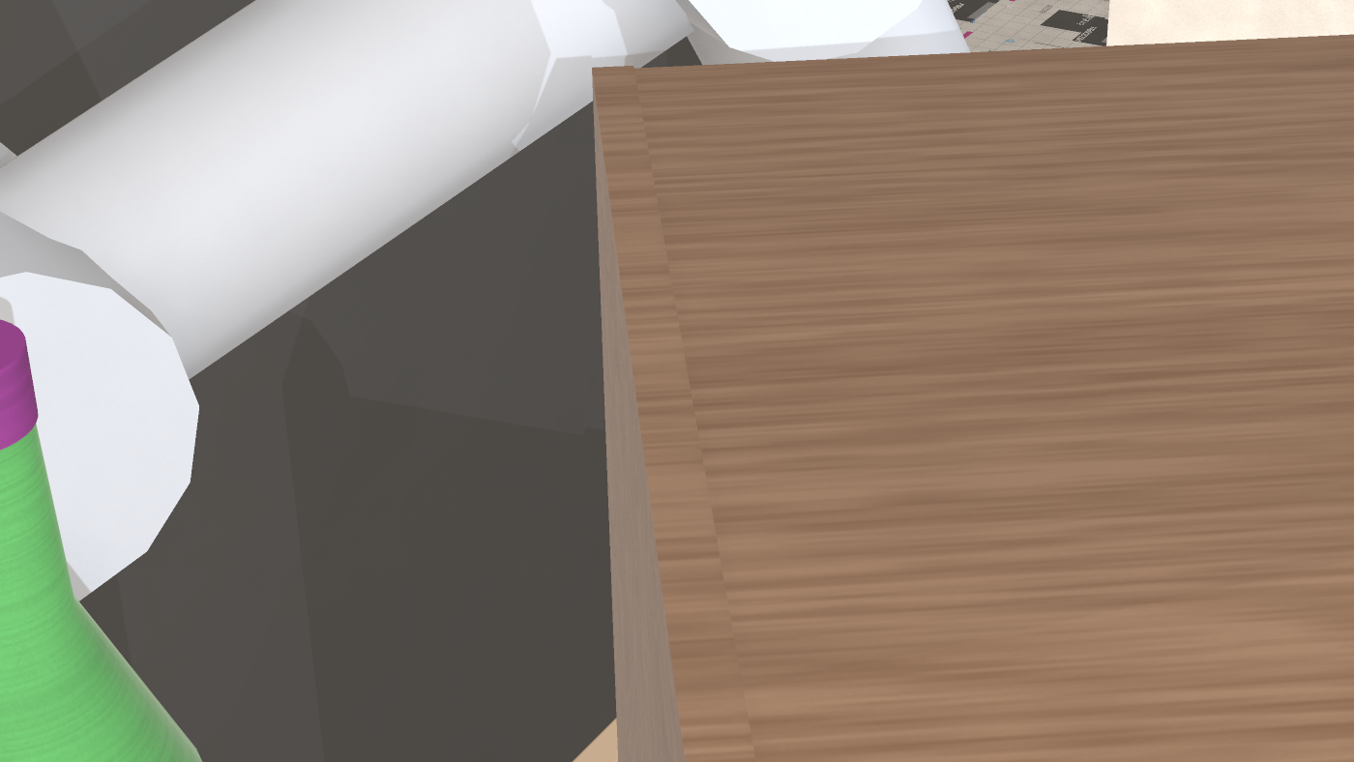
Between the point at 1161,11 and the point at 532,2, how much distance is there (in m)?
0.627

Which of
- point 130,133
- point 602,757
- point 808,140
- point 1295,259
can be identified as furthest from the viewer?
point 602,757

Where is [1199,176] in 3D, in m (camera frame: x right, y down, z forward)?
(0.110, -0.043, 0.503)

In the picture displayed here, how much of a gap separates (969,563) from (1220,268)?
0.387 ft

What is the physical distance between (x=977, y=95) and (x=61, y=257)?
0.217 metres

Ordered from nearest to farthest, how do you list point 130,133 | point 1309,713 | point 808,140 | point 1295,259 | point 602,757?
1. point 1309,713
2. point 1295,259
3. point 808,140
4. point 130,133
5. point 602,757

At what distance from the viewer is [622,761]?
62.2 cm

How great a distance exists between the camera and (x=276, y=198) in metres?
0.589

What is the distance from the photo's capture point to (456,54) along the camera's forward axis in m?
0.599

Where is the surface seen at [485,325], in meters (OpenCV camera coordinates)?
(-0.090, -0.026, 1.133)

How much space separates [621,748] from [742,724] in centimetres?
28.9

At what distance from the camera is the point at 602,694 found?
1328mm

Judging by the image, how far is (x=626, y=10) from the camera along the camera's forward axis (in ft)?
2.022

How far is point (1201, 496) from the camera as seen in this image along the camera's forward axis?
0.392m

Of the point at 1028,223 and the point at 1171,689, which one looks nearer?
the point at 1171,689

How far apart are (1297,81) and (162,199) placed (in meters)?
0.269

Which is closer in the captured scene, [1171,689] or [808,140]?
[1171,689]

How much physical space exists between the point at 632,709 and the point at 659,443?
0.136 m

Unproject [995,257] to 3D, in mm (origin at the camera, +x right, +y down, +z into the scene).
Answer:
(63, -24, 471)

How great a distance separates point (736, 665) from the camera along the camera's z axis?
0.353 m

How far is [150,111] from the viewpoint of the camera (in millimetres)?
589

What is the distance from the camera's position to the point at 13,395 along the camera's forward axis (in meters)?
0.479
